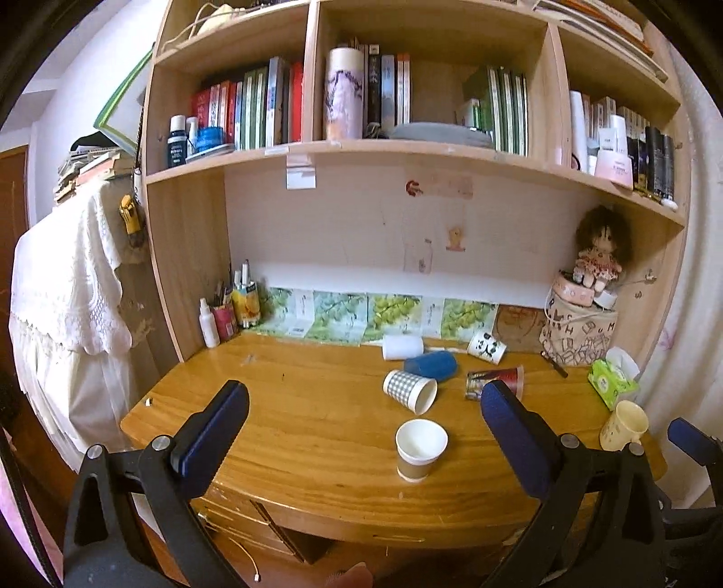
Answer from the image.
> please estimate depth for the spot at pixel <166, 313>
~54.6 cm
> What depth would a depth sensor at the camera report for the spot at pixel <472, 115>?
~44.6 cm
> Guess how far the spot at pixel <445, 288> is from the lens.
~72.4 cm
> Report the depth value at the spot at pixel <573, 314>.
~54.2 cm
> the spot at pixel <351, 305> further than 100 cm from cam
no
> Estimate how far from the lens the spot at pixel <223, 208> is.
~71.6 cm
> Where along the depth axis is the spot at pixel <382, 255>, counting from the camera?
~72.0 cm
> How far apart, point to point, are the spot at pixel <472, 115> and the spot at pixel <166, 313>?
~81.8 cm
